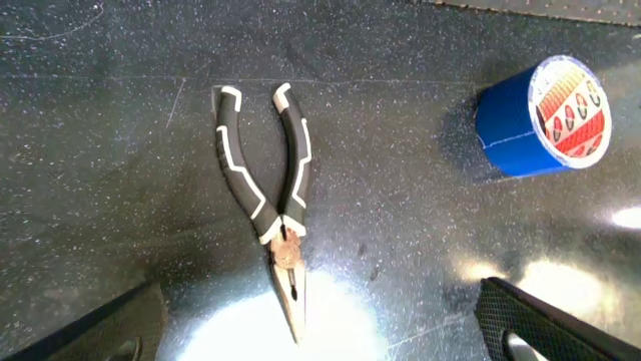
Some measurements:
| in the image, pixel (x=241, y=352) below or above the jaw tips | below |
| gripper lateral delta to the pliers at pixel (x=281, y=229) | 0.025 metres left |
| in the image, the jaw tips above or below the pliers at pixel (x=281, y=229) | below |
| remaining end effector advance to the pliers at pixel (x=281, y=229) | 0.091 metres |
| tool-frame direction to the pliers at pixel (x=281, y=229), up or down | down |
